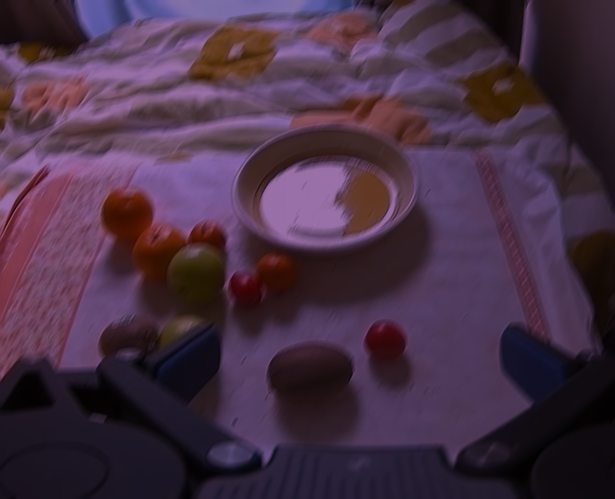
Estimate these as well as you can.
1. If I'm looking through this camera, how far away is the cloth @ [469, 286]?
Depth: 39.5 centimeters.
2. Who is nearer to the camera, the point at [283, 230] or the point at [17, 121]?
the point at [283, 230]
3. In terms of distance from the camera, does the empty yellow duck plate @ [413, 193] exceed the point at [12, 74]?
no
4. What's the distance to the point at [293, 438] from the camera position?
About 32.0 centimeters from the camera.
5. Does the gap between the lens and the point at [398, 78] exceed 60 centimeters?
yes
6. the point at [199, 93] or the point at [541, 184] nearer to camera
Closer: the point at [541, 184]
